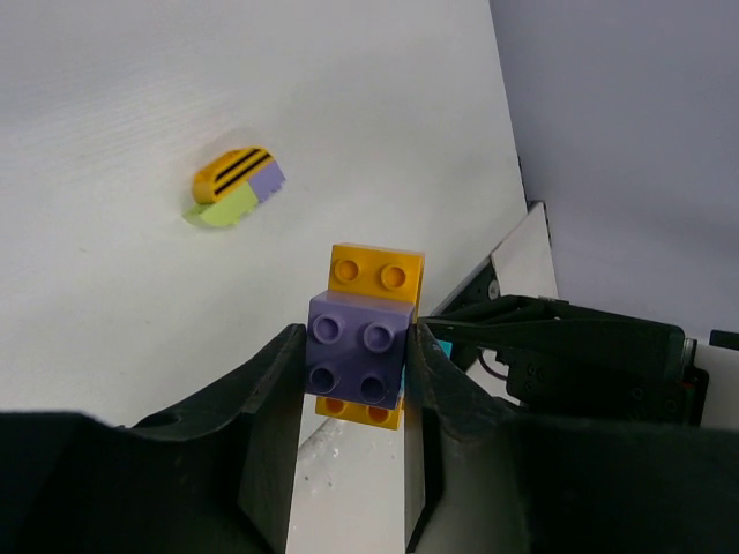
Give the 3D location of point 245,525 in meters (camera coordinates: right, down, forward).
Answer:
(-0.021, 0.042, 0.079)

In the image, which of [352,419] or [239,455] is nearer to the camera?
[239,455]

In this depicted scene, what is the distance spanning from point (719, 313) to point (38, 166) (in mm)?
849

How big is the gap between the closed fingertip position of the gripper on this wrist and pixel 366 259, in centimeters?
2.7

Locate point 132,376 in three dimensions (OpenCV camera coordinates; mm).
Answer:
(-169, 67, 325)

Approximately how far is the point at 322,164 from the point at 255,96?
8.7cm

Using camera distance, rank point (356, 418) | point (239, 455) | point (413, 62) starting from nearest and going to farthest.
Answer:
1. point (239, 455)
2. point (356, 418)
3. point (413, 62)

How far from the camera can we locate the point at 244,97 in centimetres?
36.6

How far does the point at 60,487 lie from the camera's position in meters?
0.037

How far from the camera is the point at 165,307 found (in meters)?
0.338

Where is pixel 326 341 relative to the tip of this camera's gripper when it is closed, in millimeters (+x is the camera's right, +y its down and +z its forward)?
(-7, 1, -9)

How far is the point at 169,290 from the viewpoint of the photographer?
33.9 cm

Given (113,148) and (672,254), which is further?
(672,254)

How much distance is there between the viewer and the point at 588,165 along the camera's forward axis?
0.683 m

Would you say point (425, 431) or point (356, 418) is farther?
point (356, 418)

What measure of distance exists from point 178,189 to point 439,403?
0.310m

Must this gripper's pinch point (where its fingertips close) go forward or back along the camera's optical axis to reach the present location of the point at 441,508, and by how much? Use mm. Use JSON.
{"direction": "back", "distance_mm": 84}

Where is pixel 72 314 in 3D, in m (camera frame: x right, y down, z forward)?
(-0.193, 0.020, 0.294)

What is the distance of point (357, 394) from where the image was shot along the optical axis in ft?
0.468

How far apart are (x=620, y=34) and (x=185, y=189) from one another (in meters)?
0.572

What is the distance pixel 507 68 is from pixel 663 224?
0.328 meters

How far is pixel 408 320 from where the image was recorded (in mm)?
138

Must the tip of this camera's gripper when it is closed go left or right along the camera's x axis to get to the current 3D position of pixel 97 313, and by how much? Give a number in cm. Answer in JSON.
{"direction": "left", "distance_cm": 17.7}

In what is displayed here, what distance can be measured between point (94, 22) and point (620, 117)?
62.7cm

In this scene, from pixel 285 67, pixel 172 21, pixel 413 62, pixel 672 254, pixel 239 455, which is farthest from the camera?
pixel 672 254

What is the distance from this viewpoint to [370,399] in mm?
141

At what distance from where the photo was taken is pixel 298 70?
401 mm
